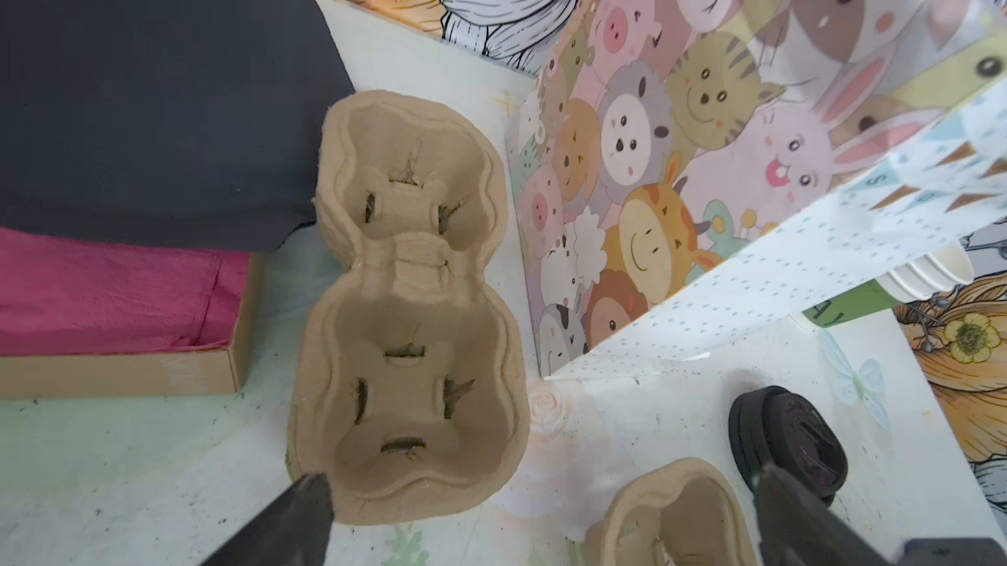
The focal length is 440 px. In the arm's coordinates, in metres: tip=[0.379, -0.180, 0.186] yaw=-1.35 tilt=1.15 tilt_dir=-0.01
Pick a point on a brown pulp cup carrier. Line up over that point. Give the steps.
Brown pulp cup carrier: pixel (408, 412)
Spot straight below the gripper: (381, 553)
Error right in the image: about -0.004 m
Error up in the image: about 0.056 m
Image right, in the arm's axes = (cos(yaw), sin(yaw)) = (cos(-1.35), sin(-1.35)) = (0.219, -0.976)
Image up, in the arm's axes = (-sin(yaw), cos(yaw)) = (0.976, 0.219)
Move = error right * image right + error up * image up = -0.004 * (0.219, -0.976) + 0.056 * (0.976, 0.219) = (0.054, 0.016) m
New position = tip + move = (0.379, -0.180) + (0.054, 0.016) = (0.433, -0.164) m
Length of the move = sqrt(0.054^2 + 0.016^2) = 0.056 m
Lined up before moving (within 0.02 m)? 0.056 >= 0.02, so no
